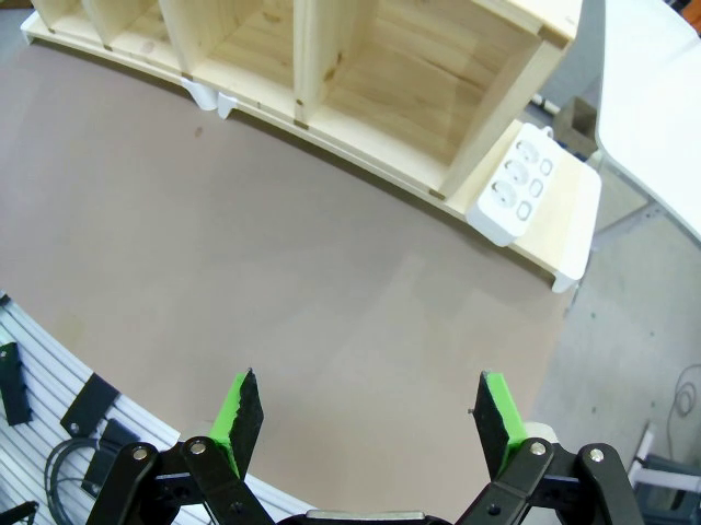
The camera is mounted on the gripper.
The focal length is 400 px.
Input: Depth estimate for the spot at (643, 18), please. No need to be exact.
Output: 83 cm
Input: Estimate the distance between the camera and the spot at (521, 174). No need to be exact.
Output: 46 cm
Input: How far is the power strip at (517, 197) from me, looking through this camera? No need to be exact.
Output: 45 cm
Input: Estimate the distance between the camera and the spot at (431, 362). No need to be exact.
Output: 48 cm
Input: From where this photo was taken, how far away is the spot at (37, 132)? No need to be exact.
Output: 50 cm
